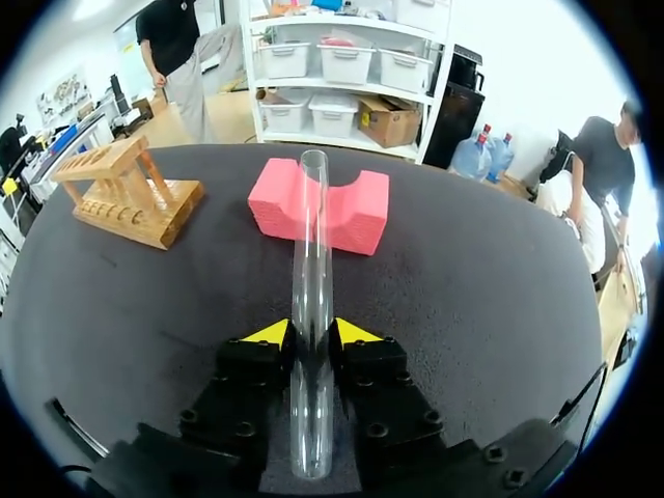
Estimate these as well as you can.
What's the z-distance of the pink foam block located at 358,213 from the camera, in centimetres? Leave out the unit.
12.0
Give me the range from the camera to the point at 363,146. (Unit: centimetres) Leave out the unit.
134.7
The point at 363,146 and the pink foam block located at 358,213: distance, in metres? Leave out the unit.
1.401
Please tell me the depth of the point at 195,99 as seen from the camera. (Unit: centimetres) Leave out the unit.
102.4
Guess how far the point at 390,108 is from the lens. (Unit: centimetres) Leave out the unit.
113.0
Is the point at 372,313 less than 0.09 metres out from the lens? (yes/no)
No
